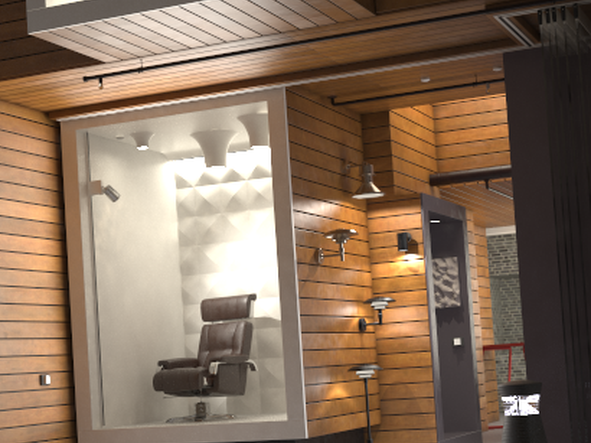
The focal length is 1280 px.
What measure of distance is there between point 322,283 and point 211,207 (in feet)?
6.84

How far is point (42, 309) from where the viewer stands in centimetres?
1015

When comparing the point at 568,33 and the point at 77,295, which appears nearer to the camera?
the point at 568,33

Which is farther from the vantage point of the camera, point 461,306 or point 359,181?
point 461,306

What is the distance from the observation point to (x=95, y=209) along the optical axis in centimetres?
1071

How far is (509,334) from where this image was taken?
19600 mm

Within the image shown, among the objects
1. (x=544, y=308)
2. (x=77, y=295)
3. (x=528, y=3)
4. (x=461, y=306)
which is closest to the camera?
(x=528, y=3)

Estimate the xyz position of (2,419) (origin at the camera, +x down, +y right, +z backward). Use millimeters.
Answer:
(1475, -2189, -9499)

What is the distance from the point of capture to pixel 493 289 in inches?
761

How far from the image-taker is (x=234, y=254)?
1175cm

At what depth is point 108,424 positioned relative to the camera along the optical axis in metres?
10.5

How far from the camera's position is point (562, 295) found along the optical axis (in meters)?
7.88

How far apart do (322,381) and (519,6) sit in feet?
11.4

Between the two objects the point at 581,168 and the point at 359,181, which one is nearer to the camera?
the point at 581,168

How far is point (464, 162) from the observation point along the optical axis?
12480mm

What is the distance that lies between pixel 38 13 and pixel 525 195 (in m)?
3.61

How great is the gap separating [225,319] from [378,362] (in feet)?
4.61

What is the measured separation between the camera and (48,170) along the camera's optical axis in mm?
10450

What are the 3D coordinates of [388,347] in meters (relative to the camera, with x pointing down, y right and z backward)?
(1.10, 0.82, -11.17)

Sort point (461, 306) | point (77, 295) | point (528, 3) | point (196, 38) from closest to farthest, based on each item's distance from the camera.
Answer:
point (528, 3) → point (196, 38) → point (77, 295) → point (461, 306)

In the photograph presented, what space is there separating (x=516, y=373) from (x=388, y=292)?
793 centimetres

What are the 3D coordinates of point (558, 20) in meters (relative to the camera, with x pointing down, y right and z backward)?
(-1.25, 1.65, -8.07)

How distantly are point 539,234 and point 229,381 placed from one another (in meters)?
3.08
